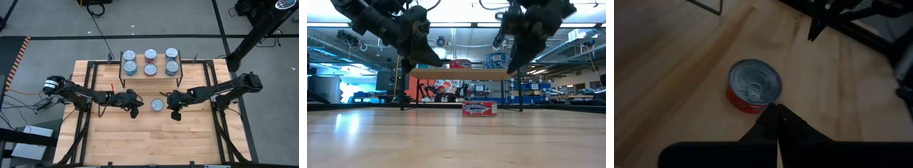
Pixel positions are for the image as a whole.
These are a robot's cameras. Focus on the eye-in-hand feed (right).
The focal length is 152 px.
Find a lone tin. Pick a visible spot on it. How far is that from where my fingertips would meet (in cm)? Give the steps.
Where the fingertips would meet: pixel (778, 111), depth ≈ 11.0 cm
Lone tin: pixel (754, 86), depth ≈ 22.8 cm
Forward = object depth − fingertip depth = 22.8 − 11.0 = 11.8 cm
Right of the fingertips ≈ -2.6 cm
Down from the fingertips ≈ -1.7 cm
Straight-line distance = √(forward² + right² + down²) = √(11.8² + (-2.6)² + (-1.7)²) = 12.2 cm
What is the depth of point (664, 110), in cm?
19.6
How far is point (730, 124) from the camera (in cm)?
21.4
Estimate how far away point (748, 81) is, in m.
0.23
